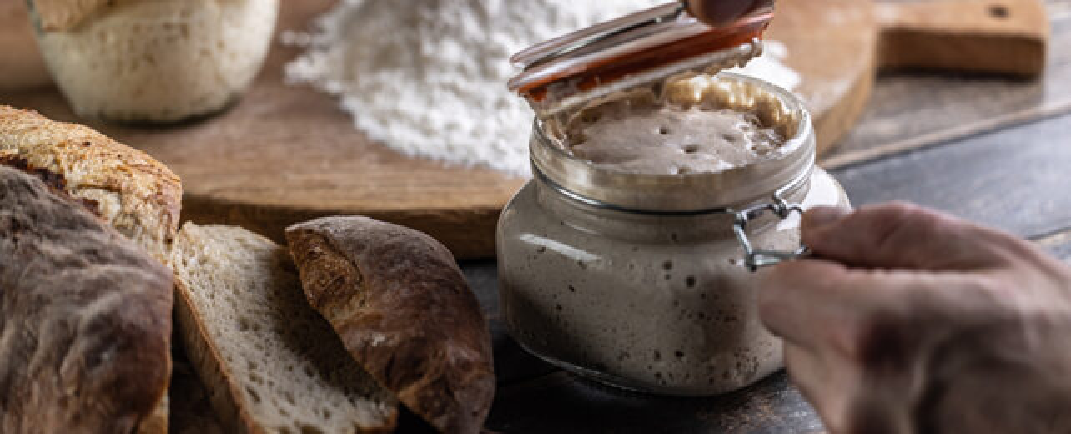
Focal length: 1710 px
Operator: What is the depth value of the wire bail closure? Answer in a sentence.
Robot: I'd say 54.3 cm.
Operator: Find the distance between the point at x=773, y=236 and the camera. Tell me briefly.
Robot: About 56.9 cm.
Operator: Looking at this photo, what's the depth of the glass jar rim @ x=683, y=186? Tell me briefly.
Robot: 55.3 cm, roughly.
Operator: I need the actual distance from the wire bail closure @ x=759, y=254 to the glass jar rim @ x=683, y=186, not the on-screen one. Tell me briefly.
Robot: Approximately 3.4 cm.
